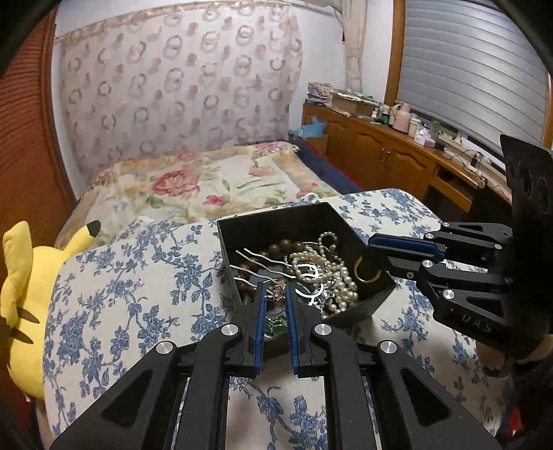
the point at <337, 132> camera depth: 65.7 in
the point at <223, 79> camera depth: 58.4 in
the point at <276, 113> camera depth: 74.1 in
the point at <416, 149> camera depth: 41.7 in
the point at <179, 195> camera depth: 33.6 in
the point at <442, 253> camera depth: 4.5 in
